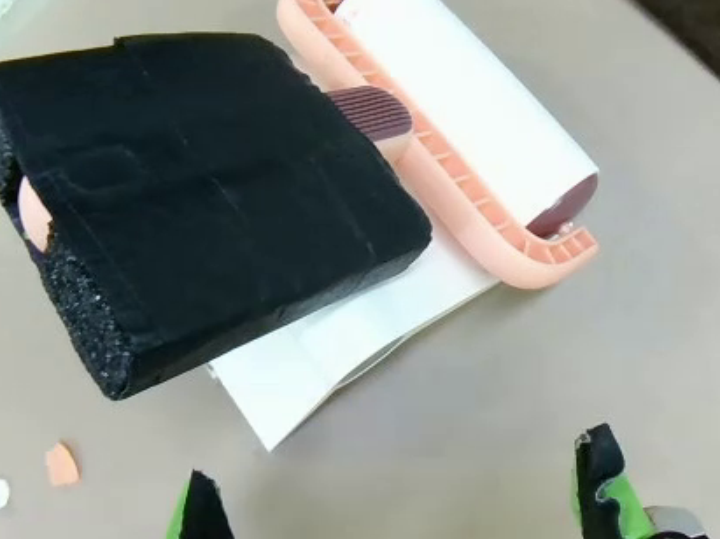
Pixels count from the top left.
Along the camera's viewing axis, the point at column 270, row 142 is 5.6 inches out.
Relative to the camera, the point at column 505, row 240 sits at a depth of 7.1 inches.
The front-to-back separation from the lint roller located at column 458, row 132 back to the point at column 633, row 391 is 1.3 inches.
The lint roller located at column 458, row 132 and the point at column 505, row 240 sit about 1.5 inches from each other.
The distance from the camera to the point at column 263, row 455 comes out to 9.5 inches.
